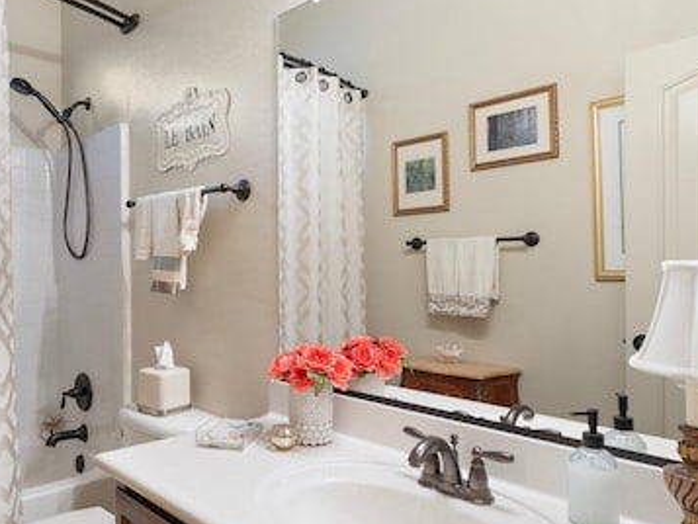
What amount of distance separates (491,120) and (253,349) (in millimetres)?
870

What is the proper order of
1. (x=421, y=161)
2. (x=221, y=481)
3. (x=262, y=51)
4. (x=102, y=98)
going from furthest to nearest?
(x=102, y=98) > (x=262, y=51) > (x=421, y=161) > (x=221, y=481)

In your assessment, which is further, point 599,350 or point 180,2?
point 180,2

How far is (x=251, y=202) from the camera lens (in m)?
1.56

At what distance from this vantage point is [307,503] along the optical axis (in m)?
1.04

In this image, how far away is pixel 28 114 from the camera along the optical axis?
2264mm

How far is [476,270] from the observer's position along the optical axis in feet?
3.97

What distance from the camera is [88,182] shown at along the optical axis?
2163 mm

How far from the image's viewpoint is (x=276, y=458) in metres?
1.17

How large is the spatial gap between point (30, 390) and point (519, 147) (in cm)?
218

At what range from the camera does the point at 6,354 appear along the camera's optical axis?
1585mm

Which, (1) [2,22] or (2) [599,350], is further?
(1) [2,22]

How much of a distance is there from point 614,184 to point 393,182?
1.48 ft

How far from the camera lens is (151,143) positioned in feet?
6.19

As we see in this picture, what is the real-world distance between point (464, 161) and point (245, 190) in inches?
25.4

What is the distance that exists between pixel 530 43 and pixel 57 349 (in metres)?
2.20

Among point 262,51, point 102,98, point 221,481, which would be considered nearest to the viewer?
point 221,481

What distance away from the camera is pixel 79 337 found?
2.20m

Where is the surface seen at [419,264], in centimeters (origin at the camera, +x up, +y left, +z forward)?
(-1, -15, 128)

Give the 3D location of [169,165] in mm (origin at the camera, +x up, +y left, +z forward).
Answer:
(337, 632, 1795)

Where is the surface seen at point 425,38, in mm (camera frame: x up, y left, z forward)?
(508, -160, 1281)

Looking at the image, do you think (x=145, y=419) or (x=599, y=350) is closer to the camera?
(x=599, y=350)

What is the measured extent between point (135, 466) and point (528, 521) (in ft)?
2.46
